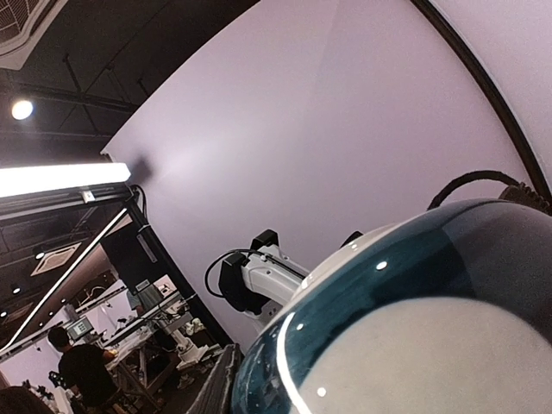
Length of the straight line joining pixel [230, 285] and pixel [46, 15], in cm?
171.8 cm.
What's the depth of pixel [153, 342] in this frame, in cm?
334.2 cm.
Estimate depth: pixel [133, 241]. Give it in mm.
925 mm.
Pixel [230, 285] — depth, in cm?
43.4 cm.
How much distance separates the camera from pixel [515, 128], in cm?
55.1 cm.
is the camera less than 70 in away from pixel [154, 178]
Yes.
